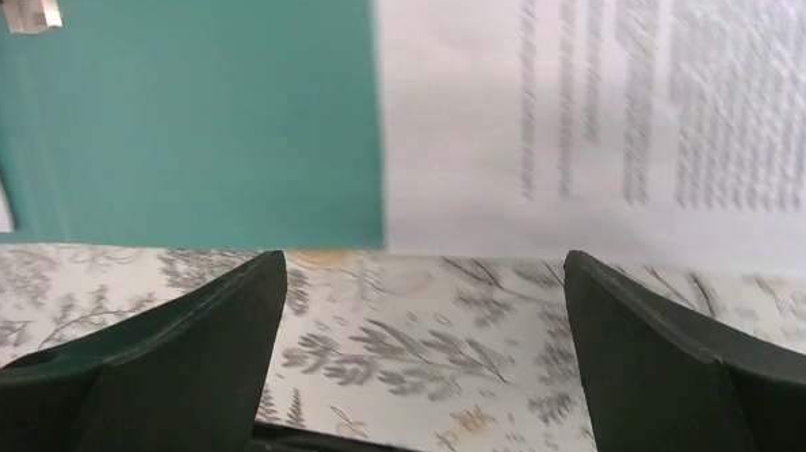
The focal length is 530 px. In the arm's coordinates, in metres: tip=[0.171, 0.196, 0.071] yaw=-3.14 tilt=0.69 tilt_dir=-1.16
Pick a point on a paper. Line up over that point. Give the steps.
Paper: at (619, 49)
Spot straight below the gripper: (474, 210)
Offset right in the image ≈ 0.048 m
Offset up in the image ≈ 0.060 m
Image right, in the arm's axes = (cos(yaw), sin(yaw)) = (cos(-3.14), sin(-3.14)) = (-1.000, -0.002)
Image up, in the arm's axes = (-sin(yaw), cos(yaw)) = (0.002, -1.000)
Move = offset right × image right + offset up × image up = 0.048 × (-1.000, -0.002) + 0.060 × (0.002, -1.000) = (-0.048, -0.060) m
Target = tip + move = (0.171, 0.196) + (-0.048, -0.060) = (0.123, 0.136) m
Length of the move = √((-0.048)² + (-0.060)²) = 0.077 m
Lined up already (within 0.02 m)? 0.077 ≥ 0.02, so no
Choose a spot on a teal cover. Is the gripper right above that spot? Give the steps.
Teal cover: at (194, 110)
Spot straight below the gripper: (474, 210)
Offset right in the image ≈ -0.125 m
Offset up in the image ≈ 0.035 m
Image right, in the arm's axes = (cos(yaw), sin(yaw)) = (cos(-3.14), sin(-3.14)) = (-1.000, -0.002)
Image up, in the arm's axes = (-sin(yaw), cos(yaw)) = (0.002, -1.000)
Move = offset right × image right + offset up × image up = -0.125 × (-1.000, -0.002) + 0.035 × (0.002, -1.000) = (0.125, -0.035) m
Target = tip + move = (0.171, 0.196) + (0.125, -0.035) = (0.296, 0.161) m
Length of the move = √(0.125² + (-0.035)²) = 0.130 m
Lined up (within 0.02 m)? 0.130 ≥ 0.02, so no
